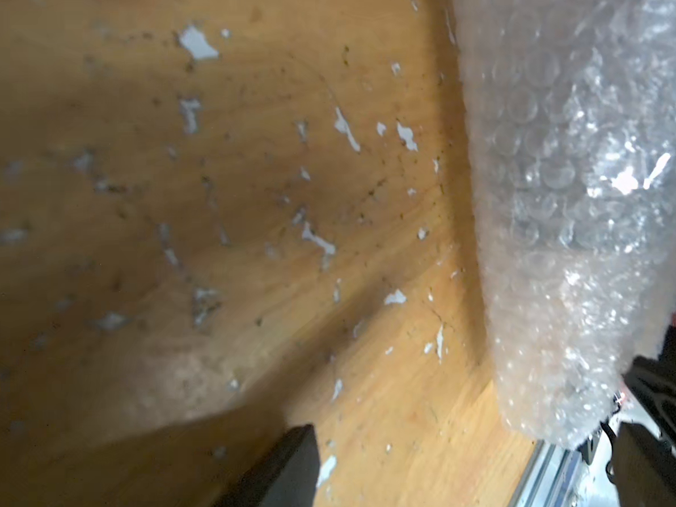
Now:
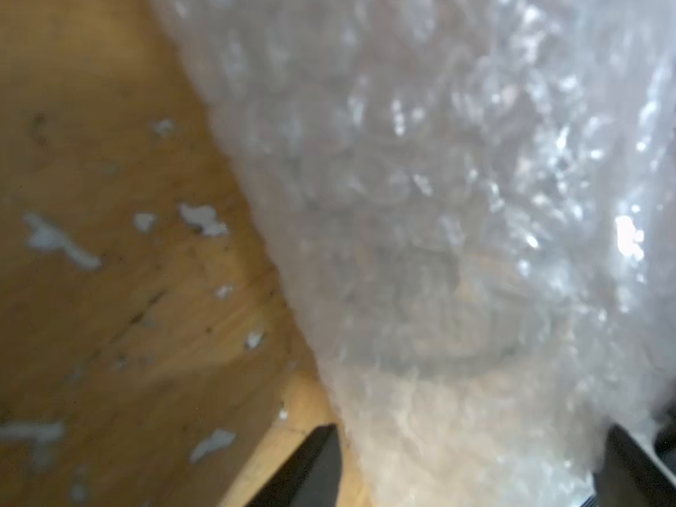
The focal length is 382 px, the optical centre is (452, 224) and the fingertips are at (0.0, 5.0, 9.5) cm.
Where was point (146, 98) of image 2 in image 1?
[390, 46]
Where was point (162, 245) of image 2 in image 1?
[387, 147]
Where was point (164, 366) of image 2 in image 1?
[379, 231]
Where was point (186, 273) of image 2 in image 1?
[395, 171]
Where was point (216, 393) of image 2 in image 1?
[399, 263]
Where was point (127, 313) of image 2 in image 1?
[368, 187]
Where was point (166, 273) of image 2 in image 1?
[387, 167]
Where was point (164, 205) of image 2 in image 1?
[390, 120]
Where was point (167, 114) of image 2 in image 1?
[398, 59]
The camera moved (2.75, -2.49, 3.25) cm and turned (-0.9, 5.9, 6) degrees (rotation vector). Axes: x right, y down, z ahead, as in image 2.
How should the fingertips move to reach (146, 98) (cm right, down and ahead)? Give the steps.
In image 1: (390, 46)
Lens distortion: small
With the camera's turn undone = (390, 46) rotated by (0.9, -5.9, -6) degrees = (329, 44)
Parallax in x = 329 − 146 = 183 px
Pixels from centre = 329 − 452 = -123 px
Depth = (focal length × move right − pixels from centre × move ahead) / parallax = (382 × 2.75 − (-123) × 3.25) / 183 = (1050.5 − (-399.75)) / 183 = 1450.25 / 183 = 7.9 cm
Right of the camera = (x − centre x) × depth / focal length = (146 − 452) × 7.9 / 382 = -6.3 cm
Down from the camera = (y − centre y) × depth / focal length = (98 − 224) × 7.9 / 382 = -2.6 cm
Offset = (right, down, depth) − fingertips = (-6.3, -2.6, 7.9) − (0.0, 5.0, 9.5) = (-6.3, -7.6, -1.6) cm
Between the fingers? no
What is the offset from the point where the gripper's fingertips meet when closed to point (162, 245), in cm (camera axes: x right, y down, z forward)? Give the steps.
In image 1: (387, 147)
Lens distortion: small
With the camera's turn undone = (387, 147) rotated by (0.9, -5.9, -6) degrees = (337, 148)
Parallax in x = 337 − 162 = 175 px
Pixels from centre = 337 − 452 = -115 px
Depth = (focal length × move right − pixels from centre × move ahead) / parallax = (382 × 2.75 − (-115) × 3.25) / 175 = (1050.5 − (-373.75)) / 175 = 1424.25 / 175 = 8.1 cm
Right of the camera = (x − centre x) × depth / focal length = (162 − 452) × 8.1 / 382 = -6.1 cm
Down from the camera = (y − centre y) × depth / focal length = (245 − 224) × 8.1 / 382 = 0.4 cm
Offset = (right, down, depth) − fingertips = (-6.1, 0.4, 8.1) − (0.0, 5.0, 9.5) = (-6.1, -4.6, -1.4) cm
Between the fingers? no
